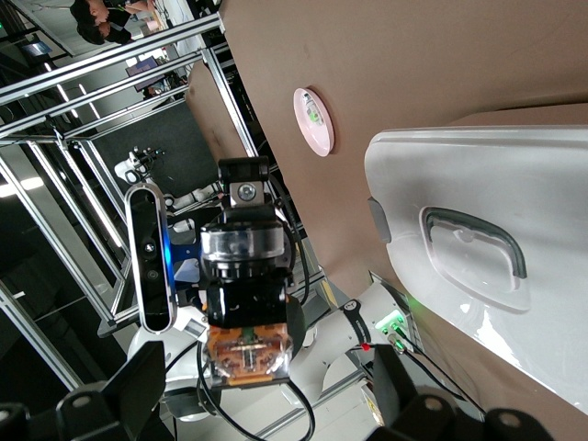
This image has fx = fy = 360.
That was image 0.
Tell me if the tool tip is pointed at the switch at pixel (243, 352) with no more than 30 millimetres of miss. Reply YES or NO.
NO.
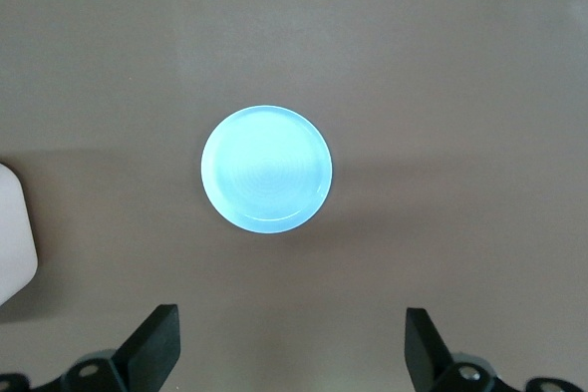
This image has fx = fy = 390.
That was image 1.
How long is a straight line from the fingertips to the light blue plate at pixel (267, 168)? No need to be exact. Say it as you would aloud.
Four hundred six millimetres.
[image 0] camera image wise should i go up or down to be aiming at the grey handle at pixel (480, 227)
Up.
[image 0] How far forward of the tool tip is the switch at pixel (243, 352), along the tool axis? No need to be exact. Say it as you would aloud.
Ninety-two millimetres.
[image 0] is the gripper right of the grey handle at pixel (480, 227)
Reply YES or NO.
NO.
